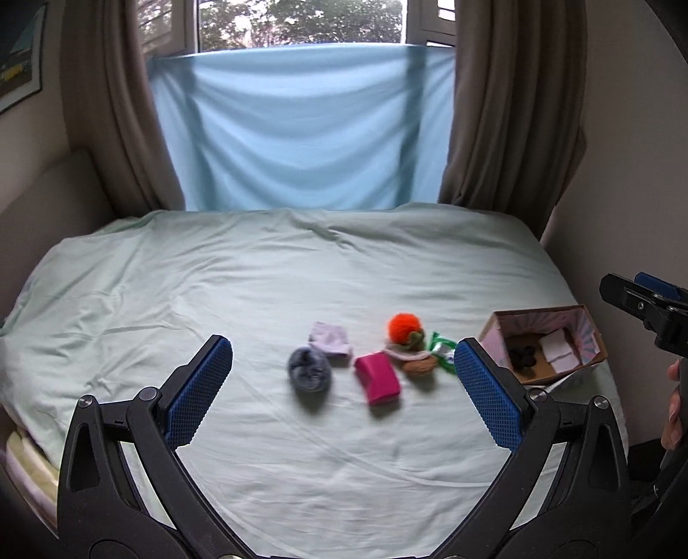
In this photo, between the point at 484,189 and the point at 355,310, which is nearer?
the point at 355,310

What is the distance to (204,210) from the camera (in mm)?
1159

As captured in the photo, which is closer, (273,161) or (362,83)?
(362,83)

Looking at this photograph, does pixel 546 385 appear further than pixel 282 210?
No

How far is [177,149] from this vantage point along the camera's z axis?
947mm

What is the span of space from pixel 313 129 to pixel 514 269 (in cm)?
88.4

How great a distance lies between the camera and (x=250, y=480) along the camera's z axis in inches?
12.82

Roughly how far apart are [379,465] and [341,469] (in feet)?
0.217

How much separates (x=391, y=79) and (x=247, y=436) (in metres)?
1.152

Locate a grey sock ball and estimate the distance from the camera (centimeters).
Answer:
(310, 375), 43.9 centimeters

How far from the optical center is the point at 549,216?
0.864 m

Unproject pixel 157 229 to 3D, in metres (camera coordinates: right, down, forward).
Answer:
(-0.732, -0.140, 0.841)

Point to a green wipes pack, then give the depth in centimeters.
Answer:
(443, 351), 51.0 centimeters

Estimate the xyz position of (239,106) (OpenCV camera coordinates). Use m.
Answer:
(-0.416, -0.631, 0.855)

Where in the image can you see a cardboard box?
(598,355)

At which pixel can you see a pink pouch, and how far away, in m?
[379,383], 0.450 m

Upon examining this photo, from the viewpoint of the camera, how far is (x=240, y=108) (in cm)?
86.1

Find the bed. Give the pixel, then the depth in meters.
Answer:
(301, 275), 0.698 meters

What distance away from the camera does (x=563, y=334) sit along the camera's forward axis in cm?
50.7

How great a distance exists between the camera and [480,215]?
84.1 cm

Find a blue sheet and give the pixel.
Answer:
(301, 129)

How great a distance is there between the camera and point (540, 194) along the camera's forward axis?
0.877 metres

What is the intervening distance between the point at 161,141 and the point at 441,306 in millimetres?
1194
